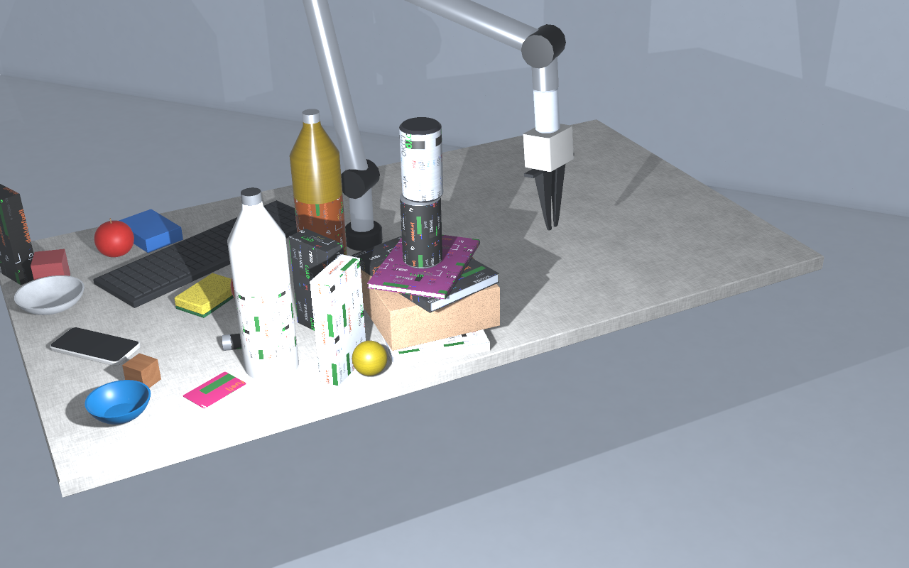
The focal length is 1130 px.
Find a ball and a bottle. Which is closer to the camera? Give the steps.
Ball: pixel (369, 358), depth ~ 176.6 cm
Bottle: pixel (317, 181), depth ~ 197.4 cm
Depths: 176.6 < 197.4
Answer: ball
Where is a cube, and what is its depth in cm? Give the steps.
Position in the image: (142, 370)
Endpoints: (125, 363), (160, 375)
Span in the image = sqrt((160 - 125)**2 + (375 - 363)**2) = 37 px
Physical span ~ 5.7 cm
Distance = focal length * physical span / span in the image = 1130 * 5.7 / 37 = 174.1 cm
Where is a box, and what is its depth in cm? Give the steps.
Position in the image: (337, 317)
Endpoints: (334, 259), (342, 381)
Span in the image = sqrt((342 - 334)**2 + (381 - 259)**2) = 122 px
Physical span ~ 19.7 cm
Distance = focal length * physical span / span in the image = 1130 * 19.7 / 122 = 182.5 cm
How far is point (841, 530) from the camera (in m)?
2.827
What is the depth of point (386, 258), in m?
1.889
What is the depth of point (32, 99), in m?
5.617
